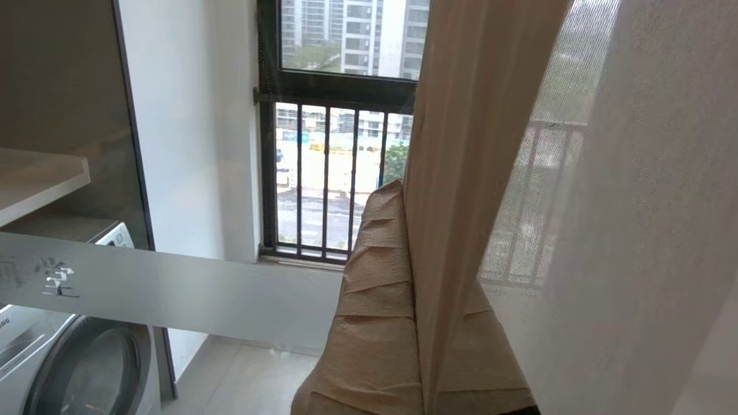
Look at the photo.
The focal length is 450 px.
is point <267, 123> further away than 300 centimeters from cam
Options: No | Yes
No
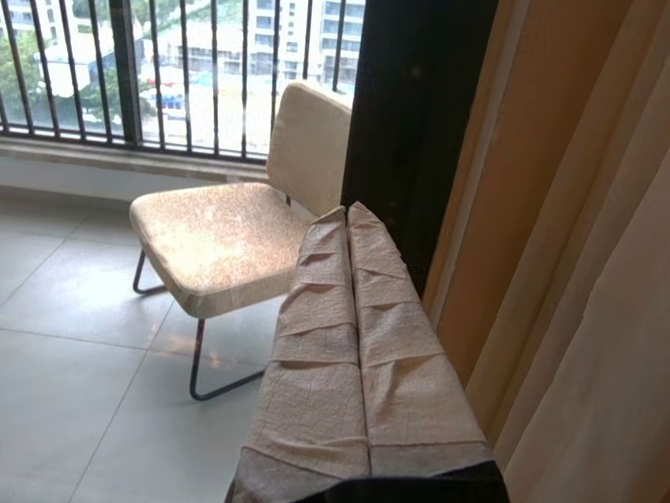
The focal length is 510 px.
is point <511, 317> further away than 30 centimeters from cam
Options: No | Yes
Yes
